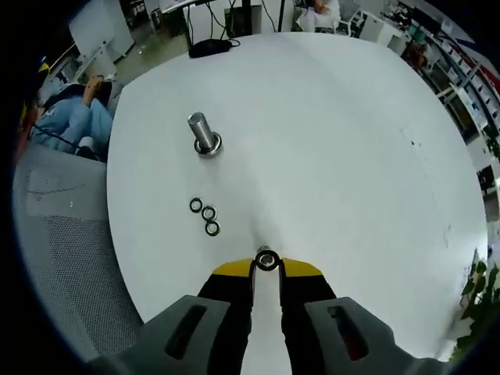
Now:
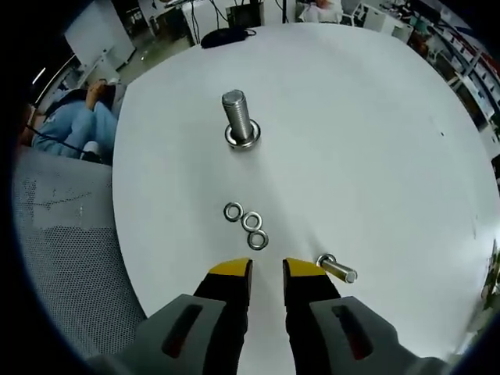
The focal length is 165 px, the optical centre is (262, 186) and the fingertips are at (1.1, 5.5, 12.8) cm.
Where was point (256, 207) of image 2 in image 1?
[214, 202]
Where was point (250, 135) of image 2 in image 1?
[213, 145]
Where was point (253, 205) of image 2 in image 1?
[212, 200]
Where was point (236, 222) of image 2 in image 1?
[198, 213]
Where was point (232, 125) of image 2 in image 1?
[198, 138]
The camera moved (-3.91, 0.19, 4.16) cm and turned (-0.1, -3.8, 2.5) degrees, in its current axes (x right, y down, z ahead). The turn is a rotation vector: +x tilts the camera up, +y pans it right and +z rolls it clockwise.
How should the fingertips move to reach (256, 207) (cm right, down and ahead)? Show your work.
Same point in image 1: (214, 202)
Lens distortion: small
With the camera's turn undone = (214, 202) rotated by (0.1, 3.8, -2.5) degrees = (226, 203)
Parallax in x = 226 - 256 = -30 px
Pixels from centre = 226 - 262 = -36 px
Depth = (focal length * move right - pixels from centre * move ahead) / parallax = (165 * (-3.91) - (-36) * 4.16) / (-30) = (-645.15 - (-149.76)) / (-30) = -495.39 / (-30) = 16.5 cm
Right of the camera = (x - centre x) * depth / focal length = (256 - 262) * 16.5 / 165 = -0.6 cm
Down from the camera = (y - centre y) * depth / focal length = (207 - 186) * 16.5 / 165 = 2.1 cm
Offset = (right, down, depth) - fingertips = (-0.6, 2.1, 16.5) - (1.1, 5.5, 12.8) = (-1.7, -3.4, 3.7) cm
Between the fingers? no
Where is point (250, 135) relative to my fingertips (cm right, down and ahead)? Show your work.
Same point in image 1: (213, 145)
Lens distortion: too large to triangulate
Estimated depth ≈ 16.0 cm
Right of the camera ≈ -1.2 cm
Down from the camera ≈ -5.1 cm
Offset = (right, down, depth) - fingertips = (-1.2, -5.1, 16.0) - (1.1, 5.5, 12.8) = (-2.3, -10.6, 3.2) cm
Between the fingers? no
